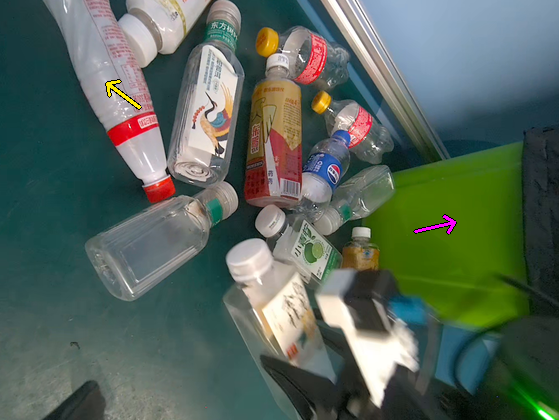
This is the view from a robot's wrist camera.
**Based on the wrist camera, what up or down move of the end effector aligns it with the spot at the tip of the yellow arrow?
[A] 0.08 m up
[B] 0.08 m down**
[A] 0.08 m up

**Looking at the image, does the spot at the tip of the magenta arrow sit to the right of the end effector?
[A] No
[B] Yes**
[B] Yes

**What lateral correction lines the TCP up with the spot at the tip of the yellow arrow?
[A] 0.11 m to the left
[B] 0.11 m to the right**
[A] 0.11 m to the left

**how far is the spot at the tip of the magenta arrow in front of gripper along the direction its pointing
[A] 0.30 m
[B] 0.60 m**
[A] 0.30 m

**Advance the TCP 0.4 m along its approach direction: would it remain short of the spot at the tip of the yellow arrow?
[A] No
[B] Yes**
[A] No

